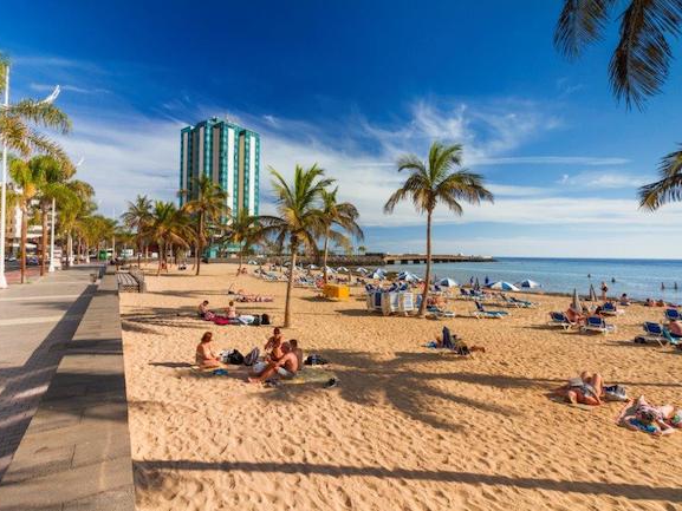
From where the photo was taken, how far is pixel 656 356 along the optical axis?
1096cm

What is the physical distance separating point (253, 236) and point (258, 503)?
402 inches

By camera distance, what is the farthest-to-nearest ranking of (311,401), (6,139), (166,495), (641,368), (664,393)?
(6,139), (641,368), (664,393), (311,401), (166,495)

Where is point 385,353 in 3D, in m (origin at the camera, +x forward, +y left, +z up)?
(10.02, -1.17, -2.60)

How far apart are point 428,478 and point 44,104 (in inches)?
762

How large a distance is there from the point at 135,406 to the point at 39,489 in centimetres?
319

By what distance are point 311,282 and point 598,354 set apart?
22852mm

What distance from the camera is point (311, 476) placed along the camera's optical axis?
411 centimetres

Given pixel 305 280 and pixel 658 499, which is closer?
pixel 658 499

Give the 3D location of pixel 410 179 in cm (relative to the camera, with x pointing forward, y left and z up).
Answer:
(1592, -290, 318)

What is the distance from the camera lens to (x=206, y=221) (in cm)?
4344

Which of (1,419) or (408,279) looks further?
(408,279)

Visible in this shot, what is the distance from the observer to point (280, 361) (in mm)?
7311

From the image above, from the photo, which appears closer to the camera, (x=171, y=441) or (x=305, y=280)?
(x=171, y=441)

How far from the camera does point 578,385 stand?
7102 millimetres

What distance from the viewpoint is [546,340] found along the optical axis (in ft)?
41.9

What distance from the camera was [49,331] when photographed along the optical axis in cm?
1001

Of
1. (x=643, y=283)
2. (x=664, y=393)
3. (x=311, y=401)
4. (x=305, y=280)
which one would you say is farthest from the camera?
(x=643, y=283)

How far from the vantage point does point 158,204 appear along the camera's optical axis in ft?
115

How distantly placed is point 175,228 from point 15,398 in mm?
31694

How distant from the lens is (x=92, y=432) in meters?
3.58

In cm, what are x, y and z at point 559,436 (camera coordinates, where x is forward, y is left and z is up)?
(559, -317, -263)

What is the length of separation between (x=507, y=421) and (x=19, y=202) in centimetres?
2992
